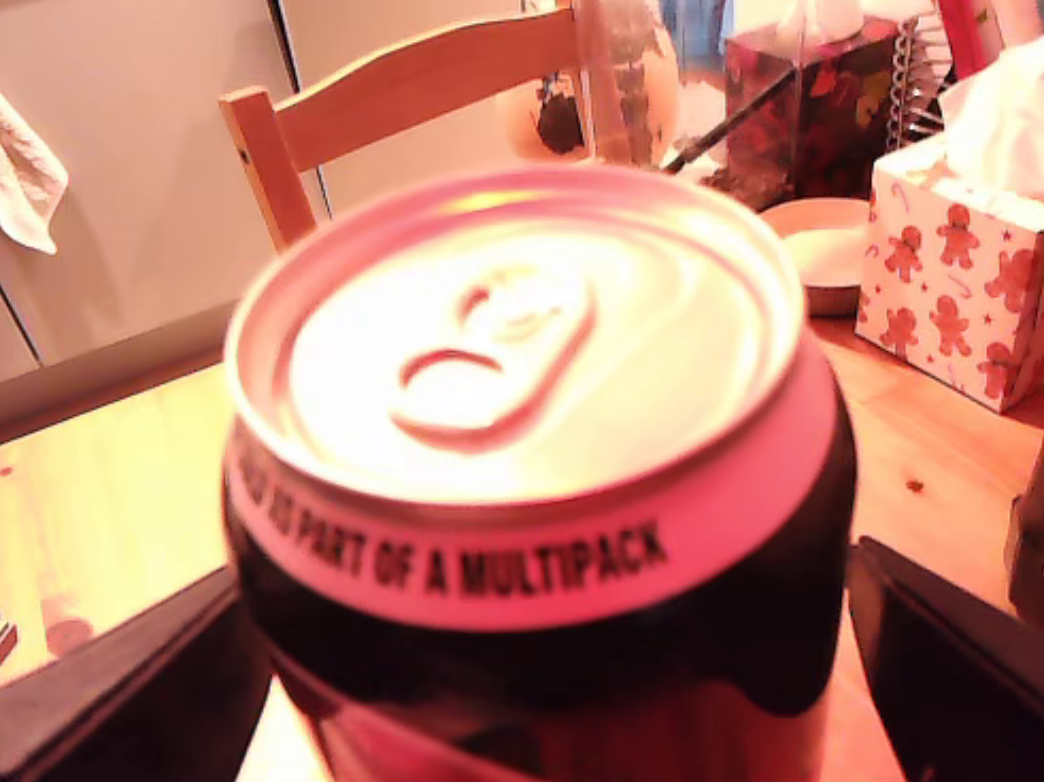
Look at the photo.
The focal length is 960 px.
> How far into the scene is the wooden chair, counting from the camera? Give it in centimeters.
76.2 cm
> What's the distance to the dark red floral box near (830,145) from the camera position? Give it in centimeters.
77.1 cm
